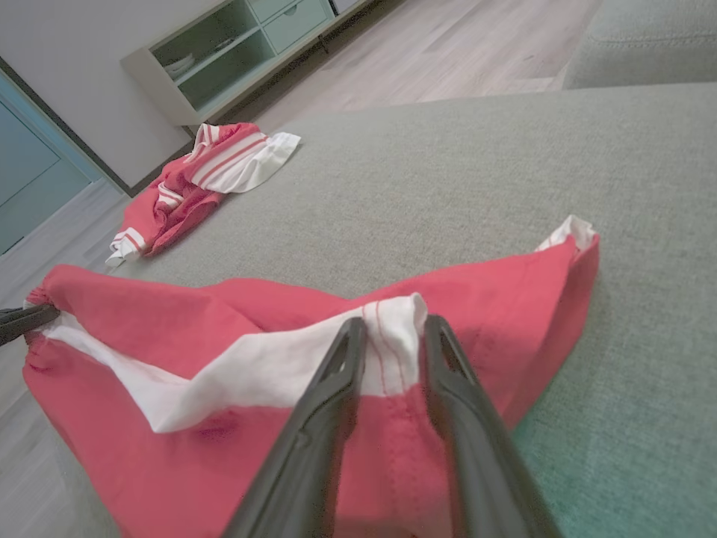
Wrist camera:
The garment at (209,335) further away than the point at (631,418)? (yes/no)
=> yes
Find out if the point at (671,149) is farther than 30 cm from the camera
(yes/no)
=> no
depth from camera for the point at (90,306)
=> ~22.7 cm
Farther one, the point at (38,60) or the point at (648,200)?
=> the point at (38,60)
